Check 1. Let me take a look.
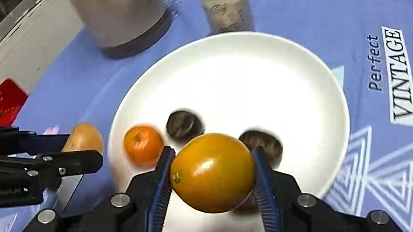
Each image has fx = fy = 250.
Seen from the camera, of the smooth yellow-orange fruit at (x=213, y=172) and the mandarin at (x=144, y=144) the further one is the mandarin.
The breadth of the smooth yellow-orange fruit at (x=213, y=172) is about 35 mm.
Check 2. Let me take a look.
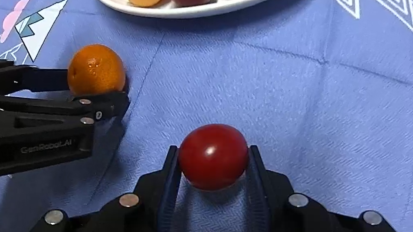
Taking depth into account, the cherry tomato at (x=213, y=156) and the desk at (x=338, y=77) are 117 mm apart.
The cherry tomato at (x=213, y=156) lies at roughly 104 mm from the camera.
